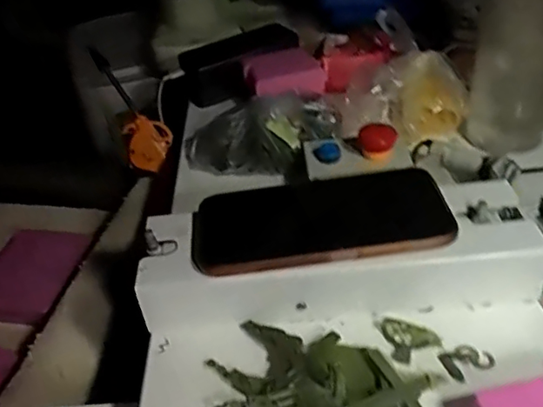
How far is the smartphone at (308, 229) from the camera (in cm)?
37.6
